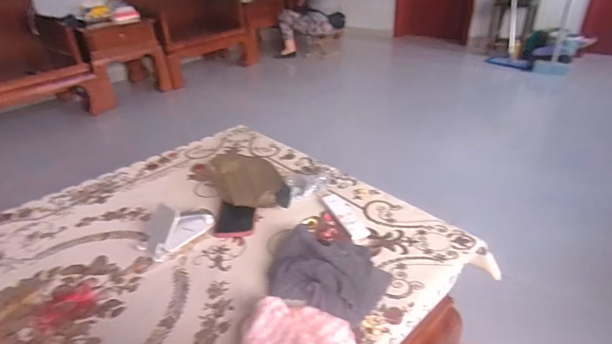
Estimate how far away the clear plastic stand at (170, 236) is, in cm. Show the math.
Edges: (141, 250), (203, 209)
Physical size ≈ 14.3 cm
Size in the image = √((203 - 141)² + (250 - 209)²) = 74 px
Focal length ≈ 380 px
Depth = focal length · physical size / size in the image = 380 · 14.3 / 74 = 73.4 cm
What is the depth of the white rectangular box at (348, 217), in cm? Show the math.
Edges: (328, 193), (365, 238)
Physical size ≈ 11.8 cm
Size in the image = √((365 - 328)² + (238 - 193)²) = 58 px
Depth = focal length · physical size / size in the image = 380 · 11.8 / 58 = 77.3 cm
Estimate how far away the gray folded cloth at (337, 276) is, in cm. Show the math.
Edges: (275, 251), (384, 293)
Physical size ≈ 19.4 cm
Size in the image = √((384 - 275)² + (293 - 251)²) = 117 px
Depth = focal length · physical size / size in the image = 380 · 19.4 / 117 = 63.0 cm
